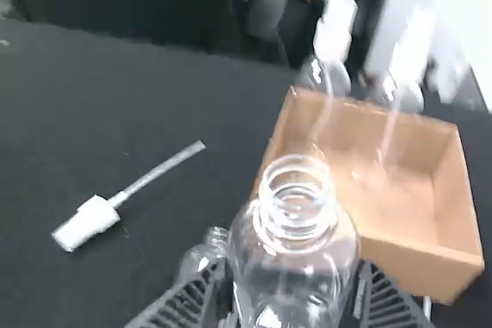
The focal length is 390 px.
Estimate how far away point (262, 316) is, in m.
0.131
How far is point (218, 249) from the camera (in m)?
0.263
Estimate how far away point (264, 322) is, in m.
0.133
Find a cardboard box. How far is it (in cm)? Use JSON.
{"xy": [415, 219], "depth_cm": 31.2}
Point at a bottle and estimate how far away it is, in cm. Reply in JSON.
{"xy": [293, 238], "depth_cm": 10.9}
